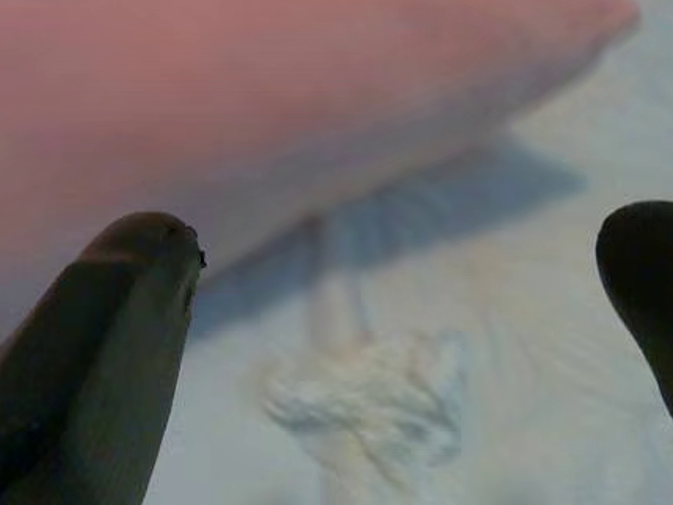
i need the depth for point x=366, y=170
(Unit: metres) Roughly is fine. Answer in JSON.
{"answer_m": 0.23}
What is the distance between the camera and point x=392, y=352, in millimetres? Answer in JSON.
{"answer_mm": 240}
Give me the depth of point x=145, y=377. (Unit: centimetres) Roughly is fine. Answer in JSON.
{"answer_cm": 8}
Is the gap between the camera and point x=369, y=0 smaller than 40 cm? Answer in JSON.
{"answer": true}
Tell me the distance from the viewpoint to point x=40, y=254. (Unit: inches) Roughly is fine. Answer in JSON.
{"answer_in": 7}
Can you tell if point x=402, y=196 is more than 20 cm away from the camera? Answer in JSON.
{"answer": true}
